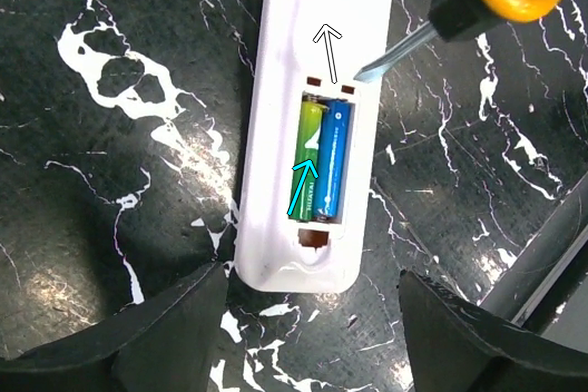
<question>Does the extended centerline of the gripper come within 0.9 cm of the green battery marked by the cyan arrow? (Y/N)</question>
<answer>N</answer>
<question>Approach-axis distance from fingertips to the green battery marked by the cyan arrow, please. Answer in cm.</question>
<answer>around 4 cm</answer>
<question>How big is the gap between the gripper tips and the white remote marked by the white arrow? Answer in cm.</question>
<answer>around 9 cm</answer>
